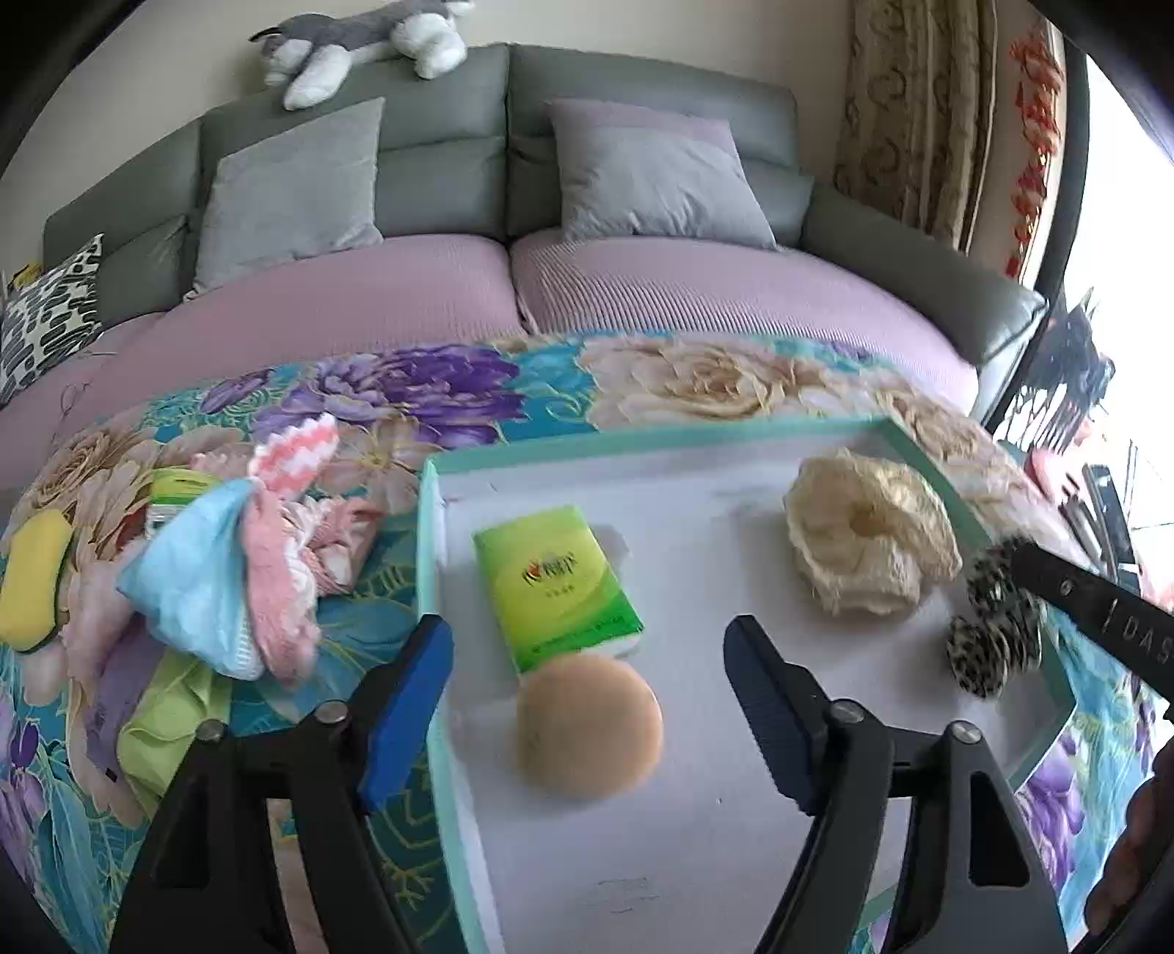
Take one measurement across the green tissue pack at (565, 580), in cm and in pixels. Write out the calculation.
True size ≈ 4.6 cm
Edges: (492, 603), (612, 567)
Size in pixels = sqrt((612 - 492)^2 + (603 - 567)^2) = 125 px
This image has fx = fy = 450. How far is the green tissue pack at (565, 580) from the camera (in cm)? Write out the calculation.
Distance from the camera = focal length * true size / size in pixels = 450 * 4.6 / 125 = 16.6 cm
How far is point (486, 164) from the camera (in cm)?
71.4
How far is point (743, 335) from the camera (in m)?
0.403
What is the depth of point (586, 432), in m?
0.267
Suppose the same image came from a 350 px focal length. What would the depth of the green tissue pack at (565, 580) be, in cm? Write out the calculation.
Distance from the camera = focal length * true size / size in pixels = 350 * 4.6 / 125 = 12.9 cm
